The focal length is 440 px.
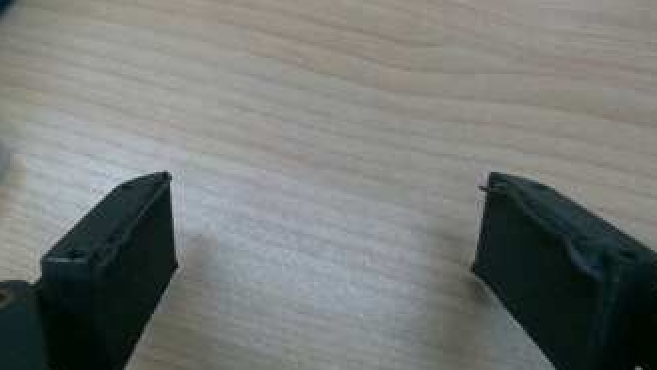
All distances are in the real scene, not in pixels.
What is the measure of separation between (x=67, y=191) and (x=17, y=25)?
0.07m

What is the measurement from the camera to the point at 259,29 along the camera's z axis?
136mm

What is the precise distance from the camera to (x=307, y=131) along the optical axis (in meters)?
0.12

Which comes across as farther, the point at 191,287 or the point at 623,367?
the point at 191,287

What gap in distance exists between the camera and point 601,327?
0.211 ft

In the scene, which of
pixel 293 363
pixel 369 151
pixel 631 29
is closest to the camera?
pixel 293 363

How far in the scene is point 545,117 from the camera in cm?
13.1

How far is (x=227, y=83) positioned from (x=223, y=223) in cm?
4.4

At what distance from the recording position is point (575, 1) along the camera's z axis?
14.8cm

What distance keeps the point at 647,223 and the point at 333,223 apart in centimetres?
8.2

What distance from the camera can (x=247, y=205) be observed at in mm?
114

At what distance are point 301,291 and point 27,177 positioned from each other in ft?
0.27

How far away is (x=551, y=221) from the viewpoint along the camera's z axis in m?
0.07

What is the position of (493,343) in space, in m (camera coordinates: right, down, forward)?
(0.038, 0.037, 0.106)

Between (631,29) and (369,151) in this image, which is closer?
(369,151)

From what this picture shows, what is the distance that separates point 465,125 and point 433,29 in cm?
3.5

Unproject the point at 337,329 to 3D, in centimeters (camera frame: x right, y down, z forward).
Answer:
(0.2, 3.4, 10.4)

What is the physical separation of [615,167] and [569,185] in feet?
0.05

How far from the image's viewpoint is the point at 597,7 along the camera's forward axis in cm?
14.8

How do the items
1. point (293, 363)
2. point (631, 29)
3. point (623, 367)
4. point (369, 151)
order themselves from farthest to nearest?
1. point (631, 29)
2. point (369, 151)
3. point (293, 363)
4. point (623, 367)

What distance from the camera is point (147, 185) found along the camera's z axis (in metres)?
0.08

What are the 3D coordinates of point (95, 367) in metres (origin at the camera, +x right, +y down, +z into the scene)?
(-0.033, 0.026, 0.059)

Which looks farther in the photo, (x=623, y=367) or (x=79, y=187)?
(x=79, y=187)
